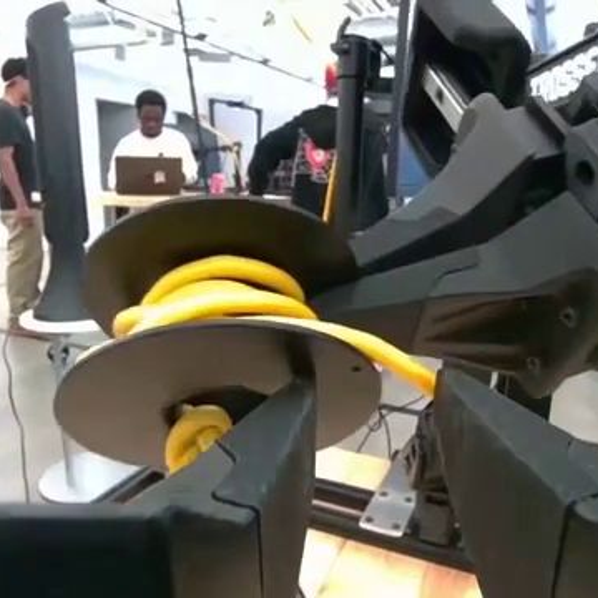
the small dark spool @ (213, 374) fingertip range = 3.4cm.
